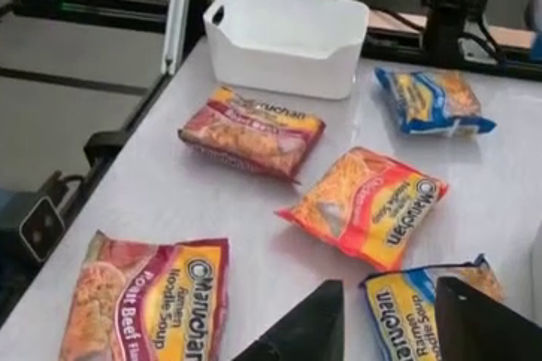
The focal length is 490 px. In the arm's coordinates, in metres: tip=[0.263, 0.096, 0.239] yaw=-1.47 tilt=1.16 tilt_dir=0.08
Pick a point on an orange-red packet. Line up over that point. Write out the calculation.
Orange-red packet: pixel (363, 209)
Going straight down, the gripper lands: below the image
Gap right in the image ≈ 0.019 m
Gap up in the image ≈ 0.255 m
Image right, in the arm's axes = (cos(yaw), sin(yaw)) = (cos(-1.47), sin(-1.47)) = (0.101, -0.995)
Image up, in the arm's axes = (-sin(yaw), cos(yaw)) = (0.995, 0.101)
Move = gap right × image right + gap up × image up = 0.019 × (0.101, -0.995) + 0.255 × (0.995, 0.101) = (0.256, 0.007) m
New position = tip + move = (0.263, 0.096) + (0.256, 0.007) = (0.519, 0.103) m
Length of the move = √(0.256² + 0.007²) = 0.256 m
Already lined up (within 0.02 m)? 0.256 ≥ 0.02, so no
